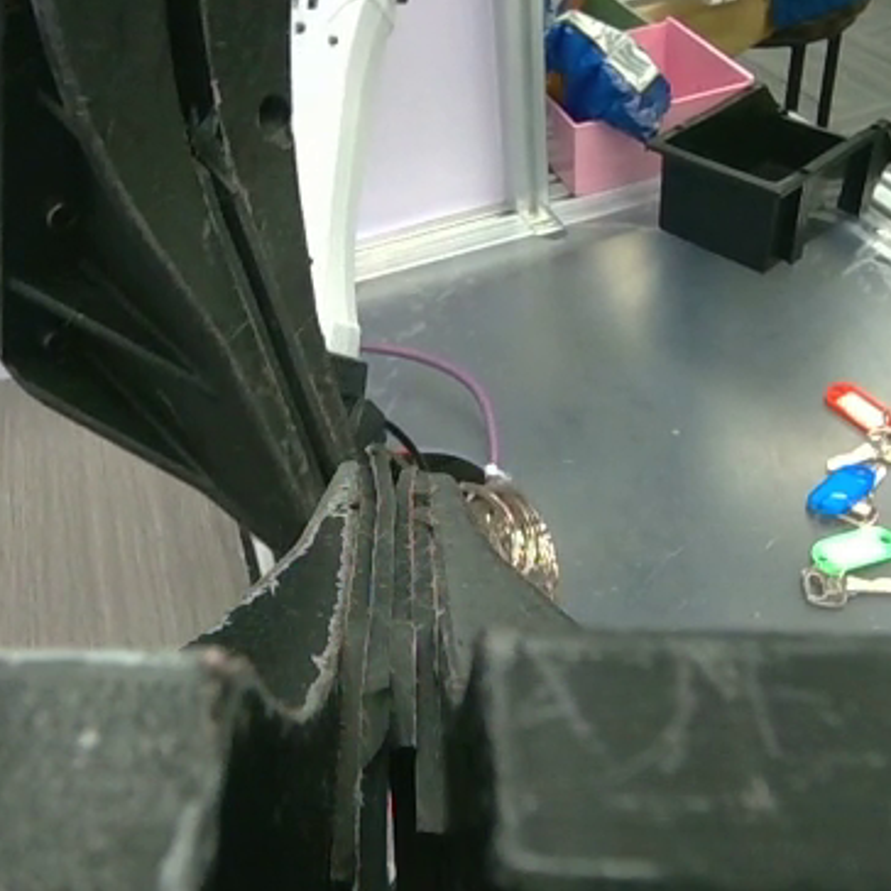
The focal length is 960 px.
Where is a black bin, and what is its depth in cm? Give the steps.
Pixel: (755, 182)
Opposite edges: (667, 231), (845, 137)
Span in pixels = √((845 - 667)² + (231 - 137)²) = 201 px
Actual span ≈ 15.2 cm
Depth = focal length · actual span / span in pixels = 960 · 15.2 / 201 = 72.6 cm
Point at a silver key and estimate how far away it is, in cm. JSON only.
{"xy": [821, 588], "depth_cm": 49.8}
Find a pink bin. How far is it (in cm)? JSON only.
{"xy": [593, 157], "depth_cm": 80.6}
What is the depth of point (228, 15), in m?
0.16
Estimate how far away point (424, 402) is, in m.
0.65
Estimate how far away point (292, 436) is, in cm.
17.0
